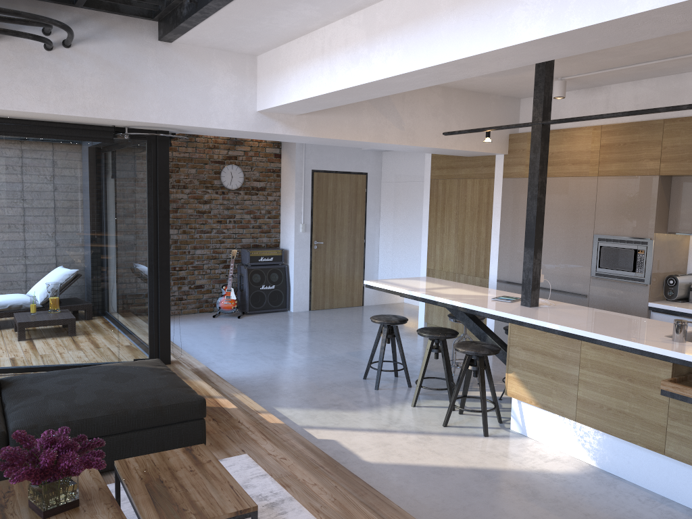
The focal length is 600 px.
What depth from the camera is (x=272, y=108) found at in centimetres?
482

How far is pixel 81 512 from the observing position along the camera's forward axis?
2187mm

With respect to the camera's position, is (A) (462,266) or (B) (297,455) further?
(A) (462,266)

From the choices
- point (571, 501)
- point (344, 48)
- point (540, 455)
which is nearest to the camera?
point (571, 501)

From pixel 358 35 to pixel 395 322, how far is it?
2.60 metres

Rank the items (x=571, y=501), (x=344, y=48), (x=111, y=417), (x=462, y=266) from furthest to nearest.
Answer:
(x=462, y=266) > (x=344, y=48) > (x=571, y=501) > (x=111, y=417)

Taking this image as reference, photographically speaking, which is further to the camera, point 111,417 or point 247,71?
point 247,71

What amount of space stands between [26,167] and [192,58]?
165 centimetres

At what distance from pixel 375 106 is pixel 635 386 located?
3355 millimetres

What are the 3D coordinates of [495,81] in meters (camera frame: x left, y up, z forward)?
(-1.42, 1.79, 5.73)

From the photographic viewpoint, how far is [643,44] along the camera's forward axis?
429cm

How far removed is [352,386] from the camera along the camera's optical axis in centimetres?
553

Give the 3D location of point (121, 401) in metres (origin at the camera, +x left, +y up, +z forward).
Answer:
(1.24, -0.73, 3.33)

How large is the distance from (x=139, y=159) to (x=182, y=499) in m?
3.53

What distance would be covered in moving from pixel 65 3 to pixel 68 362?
2.86 meters

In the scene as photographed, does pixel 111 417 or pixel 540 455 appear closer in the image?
pixel 111 417

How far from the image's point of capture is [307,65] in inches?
168

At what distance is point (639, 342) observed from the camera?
3605 millimetres

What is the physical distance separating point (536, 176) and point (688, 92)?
1.76 m

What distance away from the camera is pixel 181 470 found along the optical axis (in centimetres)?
254

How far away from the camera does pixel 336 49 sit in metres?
3.92

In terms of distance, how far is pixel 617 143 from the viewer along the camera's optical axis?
5.54 metres

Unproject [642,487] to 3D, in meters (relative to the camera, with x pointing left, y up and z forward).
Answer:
(-1.82, -1.35, 3.69)
